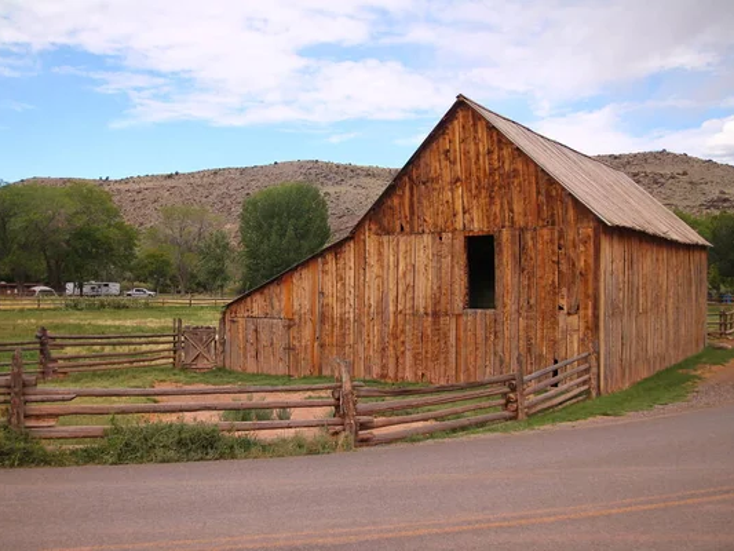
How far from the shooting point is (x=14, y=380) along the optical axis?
9.44 metres

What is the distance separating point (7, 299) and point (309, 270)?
36.2 m

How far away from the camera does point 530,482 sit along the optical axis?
8.03m

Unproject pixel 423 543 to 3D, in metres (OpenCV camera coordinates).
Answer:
(0.45, 2.13, 5.91)

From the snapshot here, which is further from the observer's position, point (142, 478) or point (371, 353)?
point (371, 353)

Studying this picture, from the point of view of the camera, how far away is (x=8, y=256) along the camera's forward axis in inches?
2762

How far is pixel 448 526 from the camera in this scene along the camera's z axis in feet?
20.9

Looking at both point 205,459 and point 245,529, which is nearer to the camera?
point 245,529

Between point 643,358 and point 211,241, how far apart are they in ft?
201

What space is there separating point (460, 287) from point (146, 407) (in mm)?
10285

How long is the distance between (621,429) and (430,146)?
30.5 feet

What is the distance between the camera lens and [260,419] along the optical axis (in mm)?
11841

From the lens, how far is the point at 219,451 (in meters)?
9.68

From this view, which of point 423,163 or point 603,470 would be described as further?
point 423,163

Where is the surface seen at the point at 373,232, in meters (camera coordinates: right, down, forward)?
(0.18, -1.16, 19.91)

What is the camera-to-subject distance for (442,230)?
18889 mm

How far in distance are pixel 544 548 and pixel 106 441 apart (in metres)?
5.93

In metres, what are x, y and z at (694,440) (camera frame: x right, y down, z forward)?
(4.71, 2.37, 10.78)

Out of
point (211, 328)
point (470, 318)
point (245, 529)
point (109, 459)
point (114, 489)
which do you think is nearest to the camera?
point (245, 529)

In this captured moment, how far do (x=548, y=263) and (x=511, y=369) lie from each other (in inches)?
105

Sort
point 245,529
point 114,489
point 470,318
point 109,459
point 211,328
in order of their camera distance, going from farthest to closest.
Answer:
point 211,328 → point 470,318 → point 109,459 → point 114,489 → point 245,529

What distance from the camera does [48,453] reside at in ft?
29.8

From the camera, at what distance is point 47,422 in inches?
379
